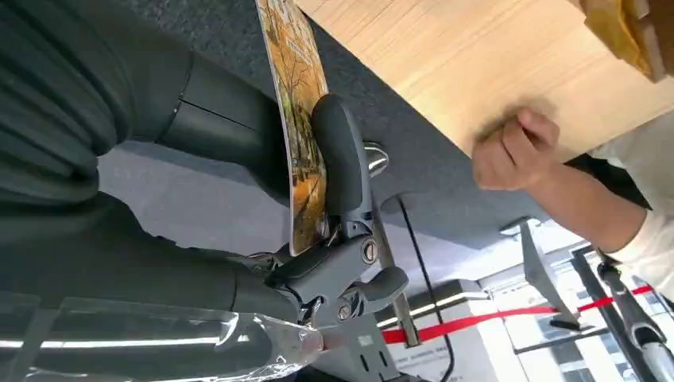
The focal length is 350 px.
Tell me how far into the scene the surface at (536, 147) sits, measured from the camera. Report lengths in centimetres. 39
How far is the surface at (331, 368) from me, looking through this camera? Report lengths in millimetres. 1042
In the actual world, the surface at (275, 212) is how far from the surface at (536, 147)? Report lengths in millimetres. 1860
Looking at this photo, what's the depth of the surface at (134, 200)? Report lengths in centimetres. 167
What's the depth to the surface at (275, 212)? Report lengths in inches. 84
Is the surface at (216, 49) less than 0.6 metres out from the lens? nope
